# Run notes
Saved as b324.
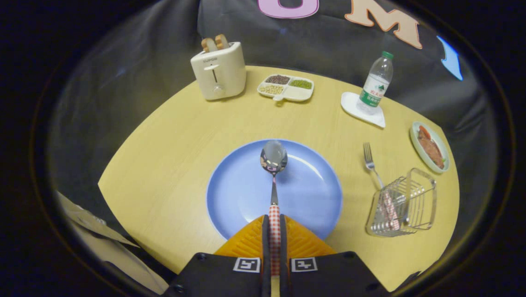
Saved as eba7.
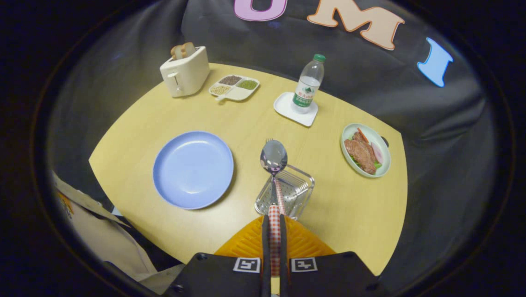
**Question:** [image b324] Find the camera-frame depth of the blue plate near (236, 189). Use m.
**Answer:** 0.245

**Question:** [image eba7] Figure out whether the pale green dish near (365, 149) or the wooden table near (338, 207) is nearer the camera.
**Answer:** wooden table

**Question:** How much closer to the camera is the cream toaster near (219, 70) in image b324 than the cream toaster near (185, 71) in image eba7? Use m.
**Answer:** 0.052

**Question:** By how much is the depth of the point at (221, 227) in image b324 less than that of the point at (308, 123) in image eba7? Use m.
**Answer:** 0.258

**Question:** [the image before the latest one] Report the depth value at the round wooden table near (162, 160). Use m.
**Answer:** 0.311

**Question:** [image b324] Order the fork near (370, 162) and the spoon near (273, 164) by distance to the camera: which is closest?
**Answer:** spoon

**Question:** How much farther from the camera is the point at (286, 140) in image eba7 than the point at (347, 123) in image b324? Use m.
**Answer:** 0.074

